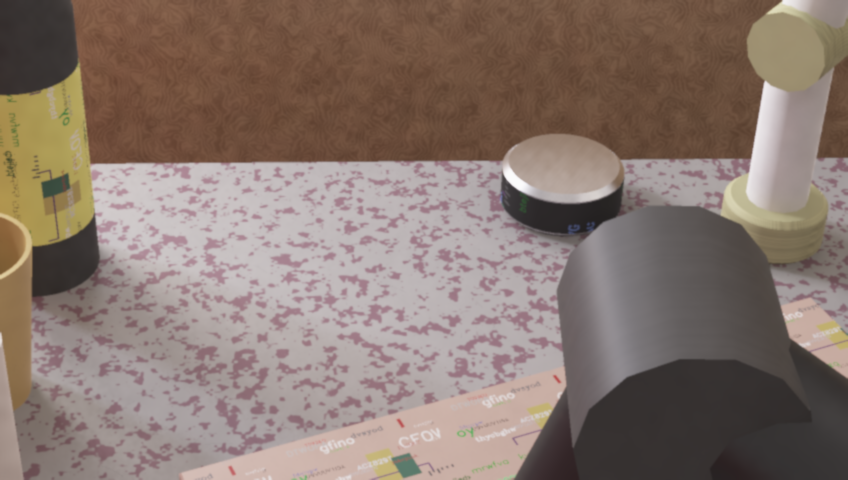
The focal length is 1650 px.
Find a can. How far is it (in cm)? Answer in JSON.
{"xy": [561, 184], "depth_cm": 112.4}
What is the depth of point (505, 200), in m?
1.146
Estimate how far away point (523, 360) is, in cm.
102.6
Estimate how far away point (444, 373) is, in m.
1.013
